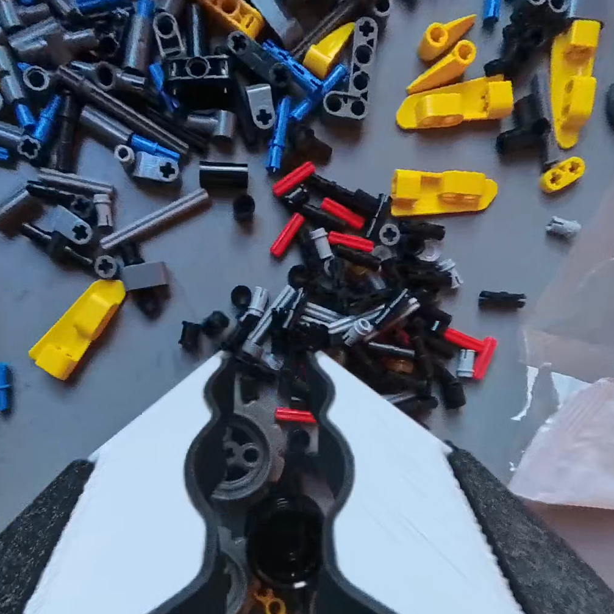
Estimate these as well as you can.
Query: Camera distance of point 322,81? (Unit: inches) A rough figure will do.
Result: I'd say 7 inches.
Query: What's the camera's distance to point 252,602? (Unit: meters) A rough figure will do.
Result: Close to 0.15 meters.
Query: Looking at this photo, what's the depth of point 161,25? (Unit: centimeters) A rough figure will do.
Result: Roughly 18 centimeters.
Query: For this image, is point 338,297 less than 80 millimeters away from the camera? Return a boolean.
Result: False
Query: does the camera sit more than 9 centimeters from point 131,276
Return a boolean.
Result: True
